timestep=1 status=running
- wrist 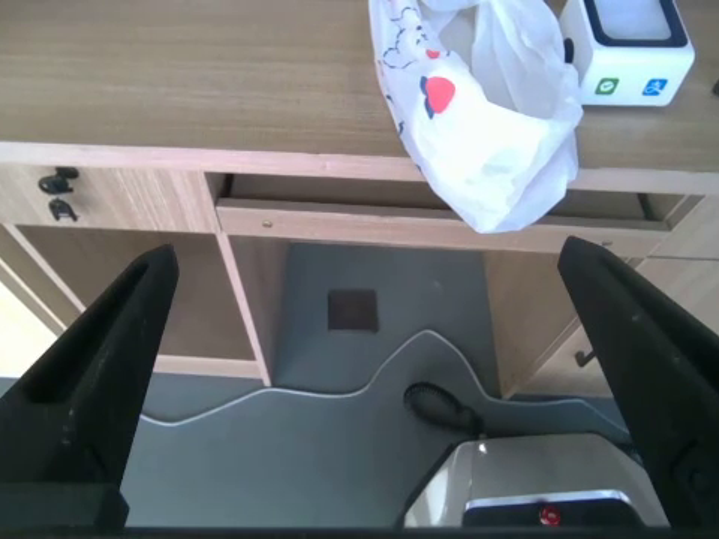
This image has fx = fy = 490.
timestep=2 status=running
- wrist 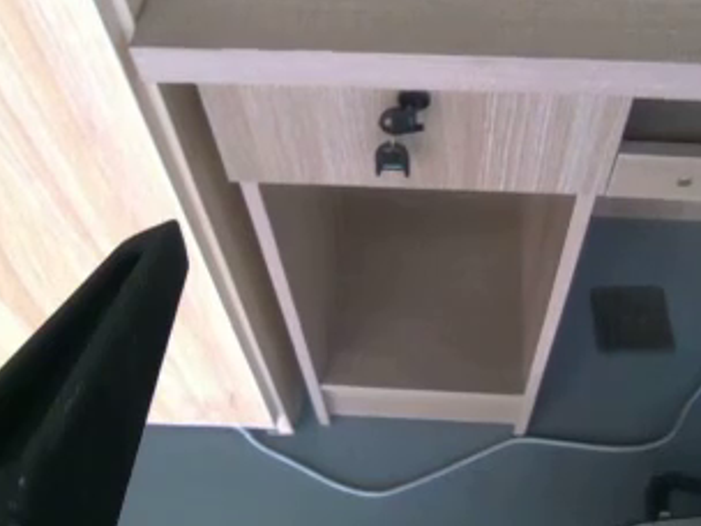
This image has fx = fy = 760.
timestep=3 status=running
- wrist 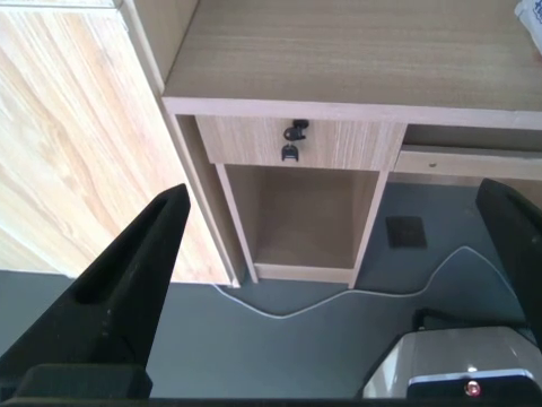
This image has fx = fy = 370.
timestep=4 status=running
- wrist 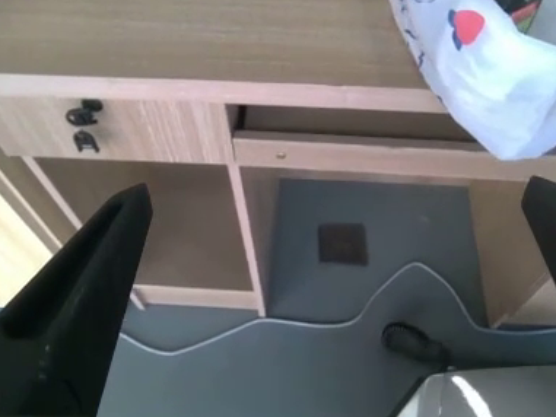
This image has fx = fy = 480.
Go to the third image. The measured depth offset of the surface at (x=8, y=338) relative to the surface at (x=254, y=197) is 13.9 cm.
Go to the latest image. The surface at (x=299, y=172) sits 124.1 cm from the camera.
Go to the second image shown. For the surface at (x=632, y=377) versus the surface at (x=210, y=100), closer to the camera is the surface at (x=210, y=100).
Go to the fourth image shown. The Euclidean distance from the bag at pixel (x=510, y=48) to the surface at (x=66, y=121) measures 44.8 cm.
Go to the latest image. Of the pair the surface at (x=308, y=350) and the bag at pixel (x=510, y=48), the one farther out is the surface at (x=308, y=350).
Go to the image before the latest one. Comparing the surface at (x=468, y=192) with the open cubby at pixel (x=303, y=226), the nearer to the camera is the open cubby at pixel (x=303, y=226).
